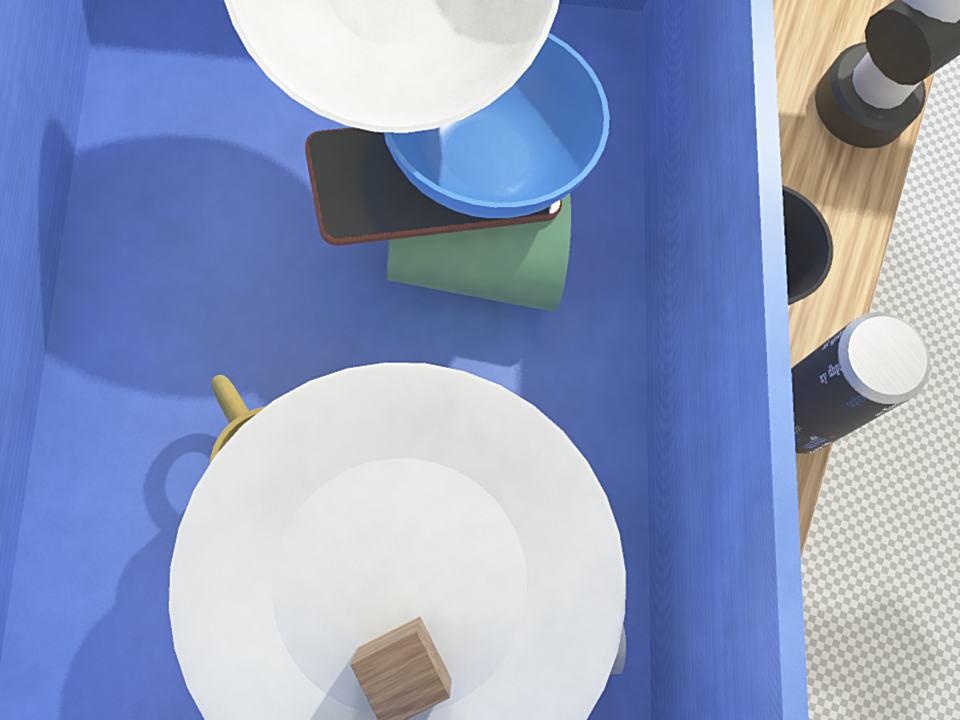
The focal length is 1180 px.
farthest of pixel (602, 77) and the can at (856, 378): Pixel (602, 77)
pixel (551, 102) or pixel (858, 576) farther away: Pixel (858, 576)
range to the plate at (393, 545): 0.622 m
